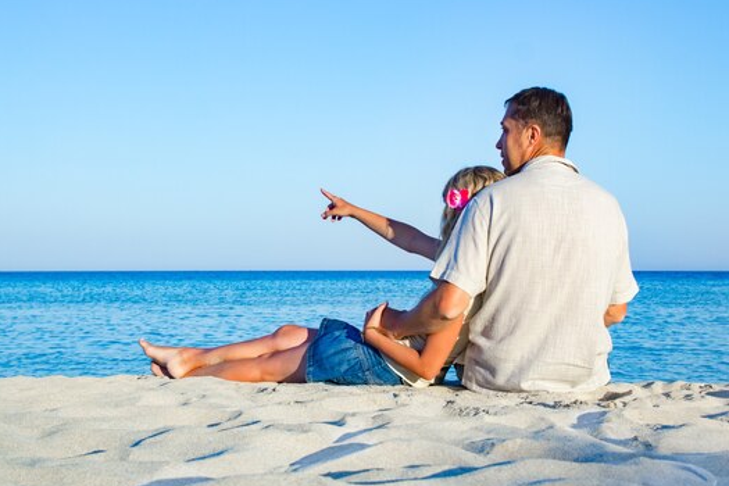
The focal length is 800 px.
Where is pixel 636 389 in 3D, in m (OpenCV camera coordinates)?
(1.43, 0.77, 4.25)

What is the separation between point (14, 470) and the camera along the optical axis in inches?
95.6

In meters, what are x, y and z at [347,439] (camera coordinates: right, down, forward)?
(-0.06, 0.69, 2.86)

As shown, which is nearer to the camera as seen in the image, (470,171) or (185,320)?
(470,171)

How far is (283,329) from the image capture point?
15.5ft

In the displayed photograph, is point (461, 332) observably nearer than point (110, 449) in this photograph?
No

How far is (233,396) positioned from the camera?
156 inches

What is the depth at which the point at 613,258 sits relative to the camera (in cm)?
377

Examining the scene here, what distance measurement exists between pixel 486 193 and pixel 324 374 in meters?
1.46

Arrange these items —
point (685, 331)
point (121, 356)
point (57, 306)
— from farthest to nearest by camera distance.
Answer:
point (57, 306), point (685, 331), point (121, 356)

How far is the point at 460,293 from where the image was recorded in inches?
144

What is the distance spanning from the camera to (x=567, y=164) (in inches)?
148

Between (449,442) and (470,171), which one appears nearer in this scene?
(449,442)

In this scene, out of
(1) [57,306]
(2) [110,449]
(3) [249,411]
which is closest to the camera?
(2) [110,449]

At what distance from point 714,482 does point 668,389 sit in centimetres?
239

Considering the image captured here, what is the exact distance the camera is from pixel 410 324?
389 centimetres

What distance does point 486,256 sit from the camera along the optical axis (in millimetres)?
3661

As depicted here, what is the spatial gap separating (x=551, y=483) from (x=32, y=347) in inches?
432

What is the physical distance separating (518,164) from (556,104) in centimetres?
33

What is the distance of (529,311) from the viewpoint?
367 centimetres

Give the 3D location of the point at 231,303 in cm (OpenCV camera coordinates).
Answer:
(-471, 213, 2846)

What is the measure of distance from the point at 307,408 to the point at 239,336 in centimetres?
1085

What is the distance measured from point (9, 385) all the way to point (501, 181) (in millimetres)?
2814
